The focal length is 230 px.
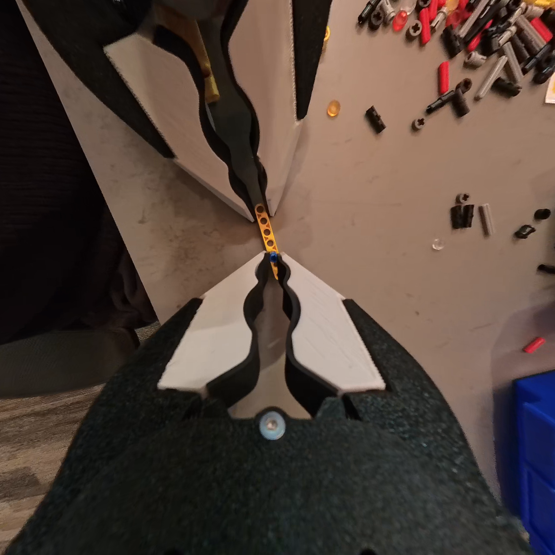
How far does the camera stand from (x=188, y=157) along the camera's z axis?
0.112m

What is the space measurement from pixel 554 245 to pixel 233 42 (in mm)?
248

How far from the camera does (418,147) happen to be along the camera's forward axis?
0.516ft

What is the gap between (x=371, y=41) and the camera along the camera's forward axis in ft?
0.466

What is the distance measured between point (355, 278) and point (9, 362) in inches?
16.68

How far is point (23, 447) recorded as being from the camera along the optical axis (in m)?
1.148

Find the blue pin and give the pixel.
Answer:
(272, 257)

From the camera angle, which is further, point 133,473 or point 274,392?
point 274,392

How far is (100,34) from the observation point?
7.6 cm

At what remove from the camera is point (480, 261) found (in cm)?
17.7

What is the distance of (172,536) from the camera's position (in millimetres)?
38

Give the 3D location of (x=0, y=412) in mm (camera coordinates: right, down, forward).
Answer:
(-1309, 640, 1101)

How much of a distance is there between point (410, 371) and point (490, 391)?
0.712 ft

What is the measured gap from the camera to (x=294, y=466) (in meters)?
0.046

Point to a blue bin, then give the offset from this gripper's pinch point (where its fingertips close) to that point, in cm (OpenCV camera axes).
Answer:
(534,450), offset (19.8, 14.8, 2.7)

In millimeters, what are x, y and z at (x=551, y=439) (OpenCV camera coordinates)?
(191, 113, 162)

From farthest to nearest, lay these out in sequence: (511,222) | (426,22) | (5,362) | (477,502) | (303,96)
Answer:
(5,362) → (511,222) → (426,22) → (303,96) → (477,502)

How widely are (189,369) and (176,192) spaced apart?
0.135 m

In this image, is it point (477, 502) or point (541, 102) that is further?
point (541, 102)
